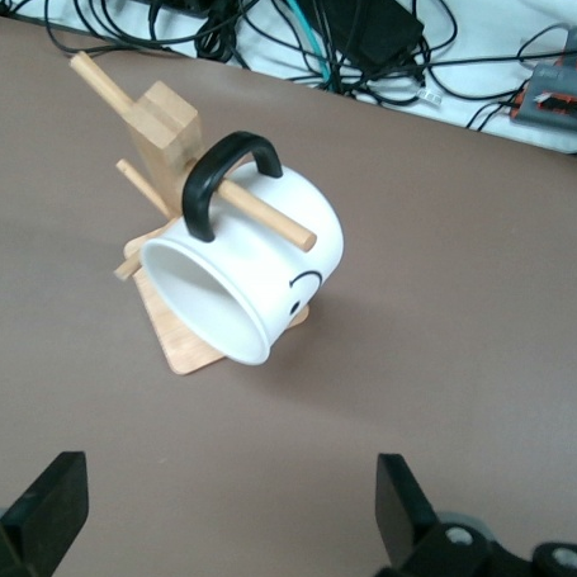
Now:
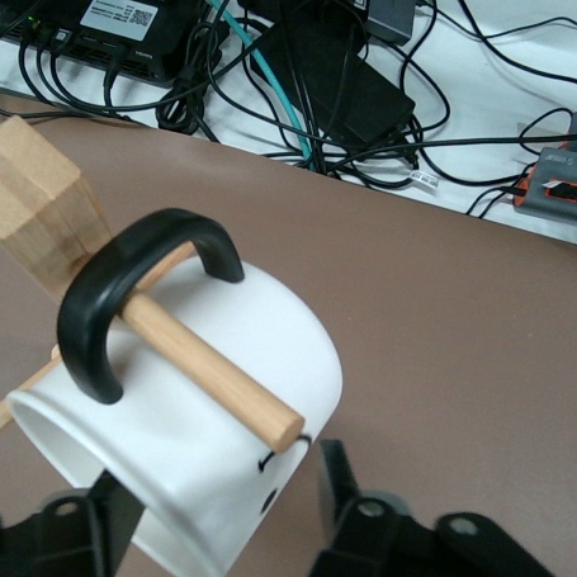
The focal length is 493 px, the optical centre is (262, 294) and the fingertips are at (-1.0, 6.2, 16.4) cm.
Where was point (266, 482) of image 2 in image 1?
[293, 294]
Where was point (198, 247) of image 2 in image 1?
[255, 155]
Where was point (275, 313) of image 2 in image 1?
[300, 195]
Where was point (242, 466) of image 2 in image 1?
[281, 277]
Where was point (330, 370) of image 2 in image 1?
[335, 235]
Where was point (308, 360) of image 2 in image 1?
[322, 224]
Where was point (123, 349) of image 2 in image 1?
[214, 214]
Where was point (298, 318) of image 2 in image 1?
[314, 199]
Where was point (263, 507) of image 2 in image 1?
[291, 310]
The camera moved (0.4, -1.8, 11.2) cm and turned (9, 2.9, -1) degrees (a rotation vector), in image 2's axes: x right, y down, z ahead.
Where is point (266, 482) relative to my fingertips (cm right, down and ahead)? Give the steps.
Match in image 1: (293, 294)
Lens distortion: small
Without the rotation = (293, 294) rotated by (-9, -2.9, 1) degrees = (268, 372)
Shift in y = 372 - 482 = -110 px
Pixels from centre = 372 - 294 = 78 px
Depth = (focal length * move down - pixels from centre * move ahead) / shift = (493 * (-1.8) - 78 * 11.2) / (-110) = (-887.4 - 873.6) / (-110) = -1761 / (-110) = 16.0 cm
Right of the camera = (x - centre x) * depth / focal length = (266 - 262) * 16.0 / 493 = 0.1 cm
Down from the camera = (y - centre y) * depth / focal length = (482 - 294) * 16.0 / 493 = 6.1 cm
From the fingertips = (right, down, depth) - fingertips = (0.1, 6.1, 16.0) - (-1.0, 6.2, 16.4) = (1.1, -0.1, -0.4) cm
Is that point where the fingertips would close? yes
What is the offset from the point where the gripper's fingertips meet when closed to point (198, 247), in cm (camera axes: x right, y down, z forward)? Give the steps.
Match in image 1: (255, 155)
Lens distortion: small
Without the rotation = (255, 155) rotated by (-9, -2.9, 1) degrees = (232, 235)
Shift in x = 232 - 198 = 34 px
Pixels from centre = 232 - 262 = -30 px
Depth = (focal length * move right - pixels from centre * move ahead) / shift = (493 * 0.4 - (-30) * 11.2) / 34 = (197.2 - (-336)) / 34 = 533.2 / 34 = 15.7 cm
Right of the camera = (x - centre x) * depth / focal length = (198 - 262) * 15.7 / 493 = -2.0 cm
Down from the camera = (y - centre y) * depth / focal length = (247 - 294) * 15.7 / 493 = -1.5 cm
From the fingertips = (right, down, depth) - fingertips = (-2.0, -1.5, 15.7) - (-1.0, 6.2, 16.4) = (-1.0, -7.7, -0.7) cm
Is that point where the fingertips would close? no
